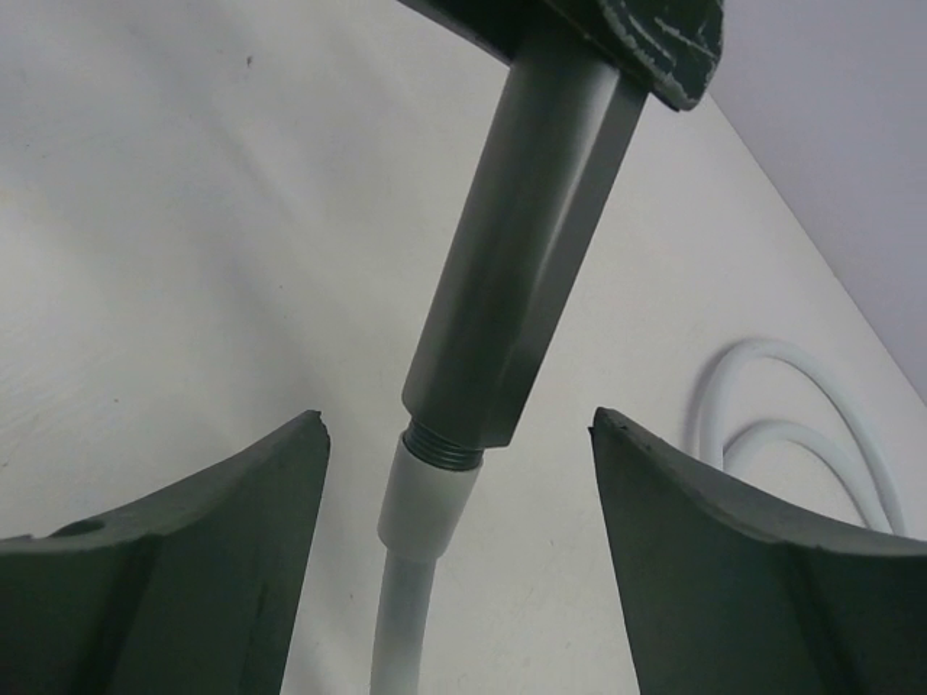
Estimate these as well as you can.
Give the depth of the pale white flexible hose at (425, 495) relative to the camera. In m, please. Roughly is fine.
0.14 m
